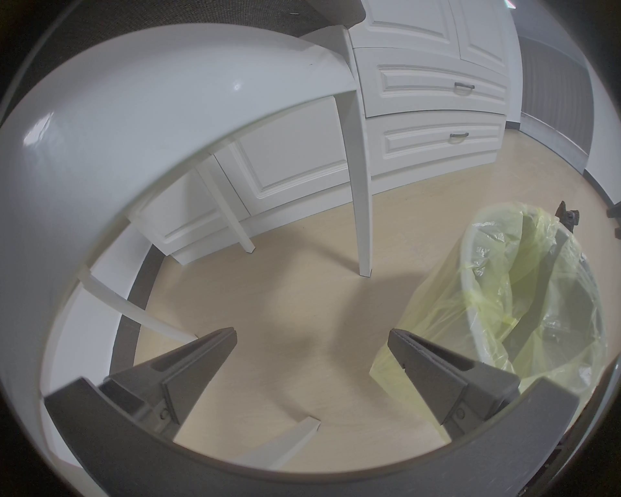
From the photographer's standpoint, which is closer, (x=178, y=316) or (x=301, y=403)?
(x=301, y=403)

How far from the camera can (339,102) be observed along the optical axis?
5.30 inches

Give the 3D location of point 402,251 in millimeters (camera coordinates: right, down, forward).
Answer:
(233, 5, 393)

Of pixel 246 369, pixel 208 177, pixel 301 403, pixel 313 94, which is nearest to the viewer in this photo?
pixel 313 94

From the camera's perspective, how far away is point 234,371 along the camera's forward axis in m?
0.302

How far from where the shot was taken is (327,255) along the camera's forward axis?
44.6 cm

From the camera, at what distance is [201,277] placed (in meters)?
0.525

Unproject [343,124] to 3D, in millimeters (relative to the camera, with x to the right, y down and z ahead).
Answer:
(36, -134, 153)

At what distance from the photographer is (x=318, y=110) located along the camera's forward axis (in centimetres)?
33.5

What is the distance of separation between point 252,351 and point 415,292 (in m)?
0.376

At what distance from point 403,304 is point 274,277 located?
321mm

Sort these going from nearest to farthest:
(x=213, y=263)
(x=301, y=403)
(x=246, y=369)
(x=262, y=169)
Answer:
1. (x=301, y=403)
2. (x=246, y=369)
3. (x=262, y=169)
4. (x=213, y=263)

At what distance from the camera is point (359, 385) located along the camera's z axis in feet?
0.783

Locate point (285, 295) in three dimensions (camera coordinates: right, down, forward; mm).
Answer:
(-62, 114, 402)

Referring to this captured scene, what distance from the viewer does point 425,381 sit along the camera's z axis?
0.172ft

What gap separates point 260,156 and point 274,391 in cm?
53.6

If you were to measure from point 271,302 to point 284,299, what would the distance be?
35mm

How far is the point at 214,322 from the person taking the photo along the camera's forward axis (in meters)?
0.398

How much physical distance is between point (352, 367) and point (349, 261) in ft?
0.790

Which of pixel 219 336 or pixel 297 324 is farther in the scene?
pixel 297 324

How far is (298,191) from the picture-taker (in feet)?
1.598

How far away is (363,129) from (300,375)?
1.303ft

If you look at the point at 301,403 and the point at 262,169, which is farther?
the point at 262,169
